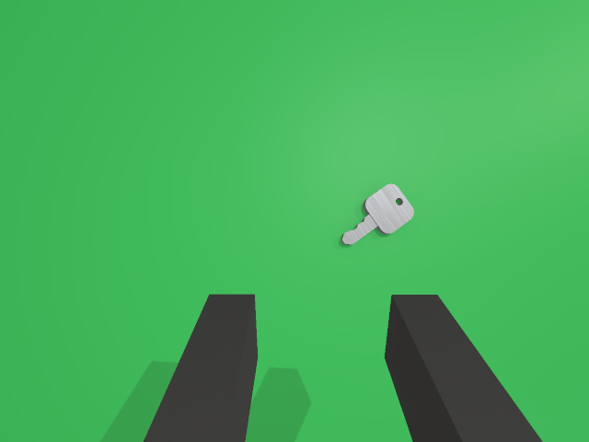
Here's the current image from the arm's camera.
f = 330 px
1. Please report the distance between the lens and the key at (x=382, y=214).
17.2 cm
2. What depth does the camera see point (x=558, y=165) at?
19.8 cm
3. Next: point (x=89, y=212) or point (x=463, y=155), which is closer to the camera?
point (x=89, y=212)
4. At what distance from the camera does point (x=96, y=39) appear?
16.9 cm
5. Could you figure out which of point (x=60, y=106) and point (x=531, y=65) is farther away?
point (x=531, y=65)
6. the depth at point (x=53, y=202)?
15.3 cm
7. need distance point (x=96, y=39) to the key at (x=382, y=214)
17.0 cm
